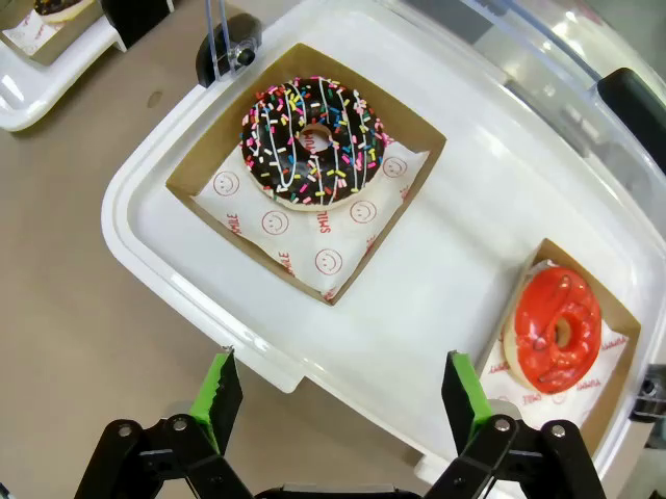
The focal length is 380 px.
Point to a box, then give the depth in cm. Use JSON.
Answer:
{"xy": [199, 175], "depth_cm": 23.1}

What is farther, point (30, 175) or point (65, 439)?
point (30, 175)

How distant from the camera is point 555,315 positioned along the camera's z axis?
0.228m

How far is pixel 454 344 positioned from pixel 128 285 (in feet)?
0.758

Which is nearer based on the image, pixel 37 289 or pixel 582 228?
pixel 37 289

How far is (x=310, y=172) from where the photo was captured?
0.220 m

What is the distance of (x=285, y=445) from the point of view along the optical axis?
9.16 inches

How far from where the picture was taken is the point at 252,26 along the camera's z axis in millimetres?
216

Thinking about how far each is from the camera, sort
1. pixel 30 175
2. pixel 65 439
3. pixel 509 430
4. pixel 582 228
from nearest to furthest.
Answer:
pixel 509 430, pixel 65 439, pixel 30 175, pixel 582 228

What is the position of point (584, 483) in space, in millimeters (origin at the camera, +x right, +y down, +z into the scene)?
(63, 57, 68)

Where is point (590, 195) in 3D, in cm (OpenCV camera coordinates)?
(24.1, -5.8, 29.4)

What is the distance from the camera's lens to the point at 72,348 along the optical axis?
222mm

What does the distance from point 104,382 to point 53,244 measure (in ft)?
0.362

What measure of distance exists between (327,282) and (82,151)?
220 millimetres

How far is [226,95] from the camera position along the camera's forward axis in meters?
0.240

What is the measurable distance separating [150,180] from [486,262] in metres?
0.244

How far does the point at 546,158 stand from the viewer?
29.2 centimetres

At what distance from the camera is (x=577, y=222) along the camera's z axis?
0.939 feet
